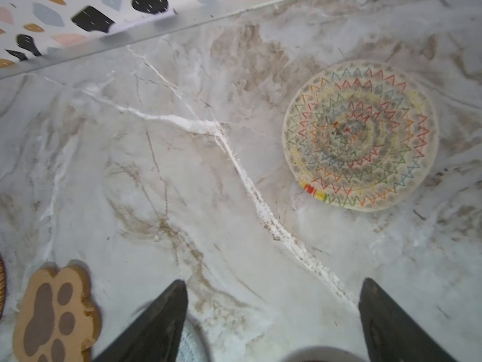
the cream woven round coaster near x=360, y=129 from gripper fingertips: 12 cm
